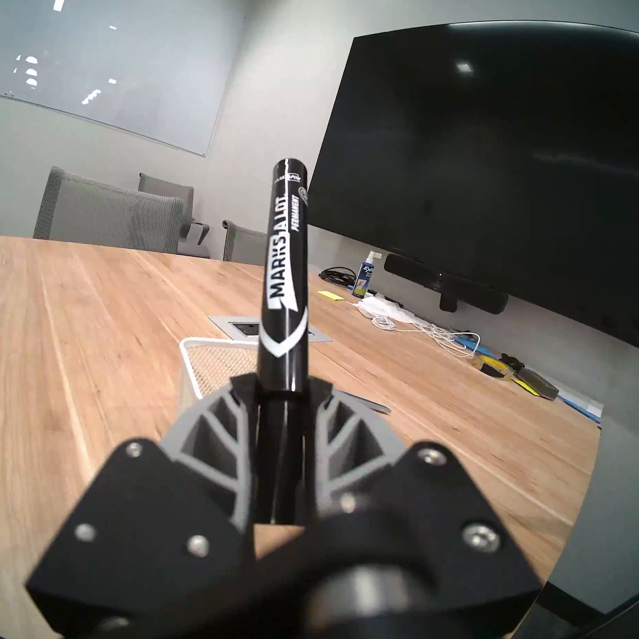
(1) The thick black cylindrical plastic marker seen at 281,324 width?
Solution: 16 millimeters
